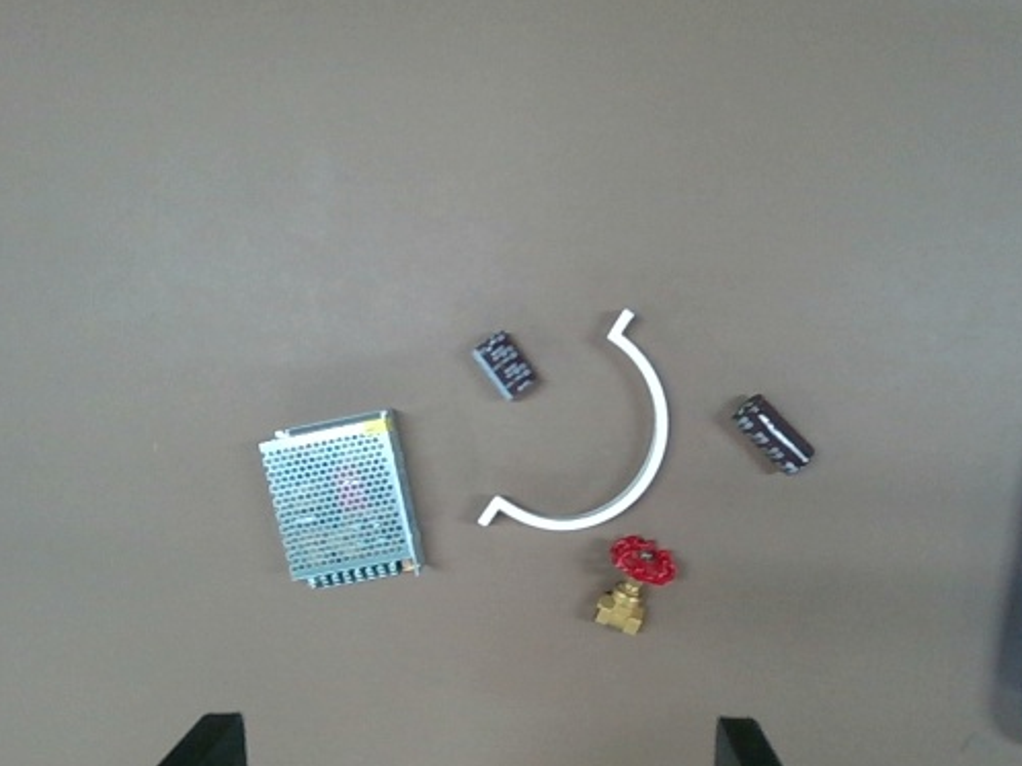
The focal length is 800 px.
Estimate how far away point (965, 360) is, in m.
0.612
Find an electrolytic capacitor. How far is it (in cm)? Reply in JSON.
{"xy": [758, 419], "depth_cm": 60.3}
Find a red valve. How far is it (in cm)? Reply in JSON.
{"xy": [649, 563], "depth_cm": 61.1}
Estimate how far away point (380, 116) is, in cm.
60.8
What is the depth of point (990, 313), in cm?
60.7
